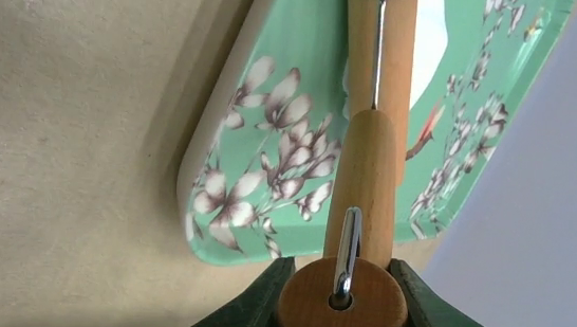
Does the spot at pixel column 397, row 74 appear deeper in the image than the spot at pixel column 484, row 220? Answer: no
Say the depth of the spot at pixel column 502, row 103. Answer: 51.3 cm
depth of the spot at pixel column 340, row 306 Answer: 9.4 cm
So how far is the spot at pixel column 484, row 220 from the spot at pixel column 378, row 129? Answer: 53.6 cm
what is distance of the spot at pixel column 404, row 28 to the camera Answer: 19.6 cm
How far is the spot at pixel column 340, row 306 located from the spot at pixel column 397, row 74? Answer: 13.4 cm
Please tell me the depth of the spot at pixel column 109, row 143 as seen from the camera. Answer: 16.2 cm
